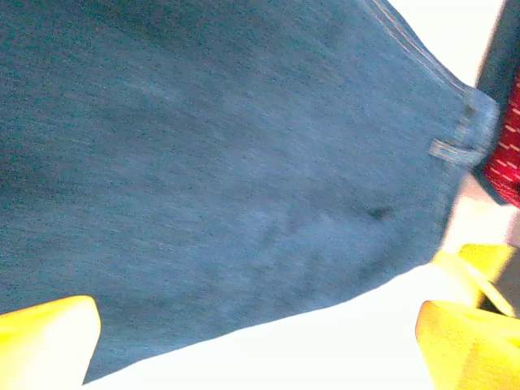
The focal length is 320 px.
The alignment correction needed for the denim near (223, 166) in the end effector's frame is 2 cm left and 1 cm up.
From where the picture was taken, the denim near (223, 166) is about 18 cm away.
